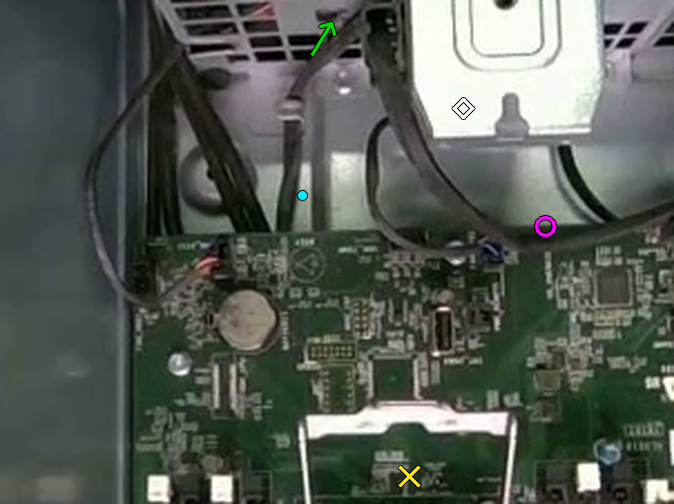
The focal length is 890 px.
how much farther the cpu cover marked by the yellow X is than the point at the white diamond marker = 2.6 in
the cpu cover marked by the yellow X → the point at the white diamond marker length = 5.1 in
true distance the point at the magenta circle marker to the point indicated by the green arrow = 3.8 in
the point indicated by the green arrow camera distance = 11.2 in
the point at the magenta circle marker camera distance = 11.7 in
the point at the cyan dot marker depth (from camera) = 12.7 in
